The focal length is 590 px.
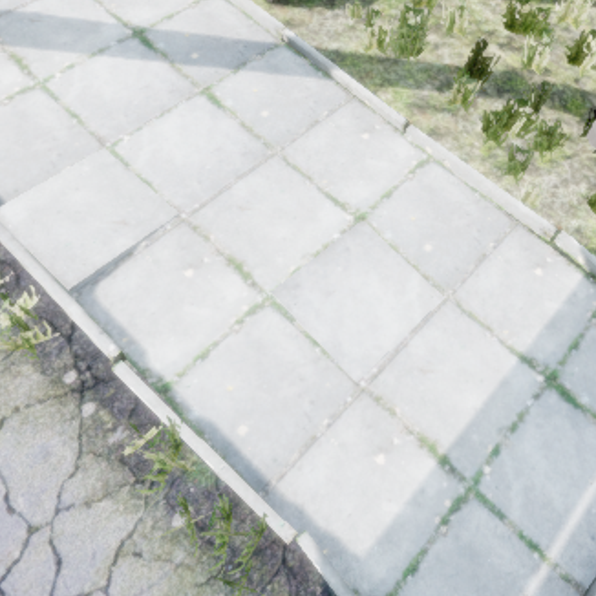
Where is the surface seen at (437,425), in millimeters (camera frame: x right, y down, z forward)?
(1022, 888, 4221)

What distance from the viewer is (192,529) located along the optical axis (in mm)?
3992

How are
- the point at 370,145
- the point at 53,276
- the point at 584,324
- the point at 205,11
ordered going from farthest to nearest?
the point at 205,11, the point at 370,145, the point at 53,276, the point at 584,324

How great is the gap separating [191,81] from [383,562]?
435cm

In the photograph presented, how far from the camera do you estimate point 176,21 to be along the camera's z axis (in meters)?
5.91

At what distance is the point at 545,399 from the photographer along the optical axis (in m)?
4.26

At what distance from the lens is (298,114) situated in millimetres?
5400

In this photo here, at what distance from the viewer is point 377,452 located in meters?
4.17

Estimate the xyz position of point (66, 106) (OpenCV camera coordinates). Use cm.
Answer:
(-200, -173, 546)

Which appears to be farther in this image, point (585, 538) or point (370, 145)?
point (370, 145)

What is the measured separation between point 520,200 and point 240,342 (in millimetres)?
2702

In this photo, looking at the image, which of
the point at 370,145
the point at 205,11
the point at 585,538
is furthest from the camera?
the point at 205,11

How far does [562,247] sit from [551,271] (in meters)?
0.26

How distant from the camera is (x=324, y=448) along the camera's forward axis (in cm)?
420

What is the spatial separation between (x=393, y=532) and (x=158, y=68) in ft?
14.8

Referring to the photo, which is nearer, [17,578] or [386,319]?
[17,578]

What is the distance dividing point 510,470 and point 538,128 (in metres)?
3.07

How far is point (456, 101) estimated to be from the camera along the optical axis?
17.7 ft

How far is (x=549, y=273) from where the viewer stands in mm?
4665

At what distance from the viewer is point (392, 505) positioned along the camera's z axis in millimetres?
4037

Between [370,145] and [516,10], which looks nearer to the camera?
[370,145]

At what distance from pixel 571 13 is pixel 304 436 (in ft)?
17.5

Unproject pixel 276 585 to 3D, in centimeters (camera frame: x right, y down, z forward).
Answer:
(-8, 171, 390)
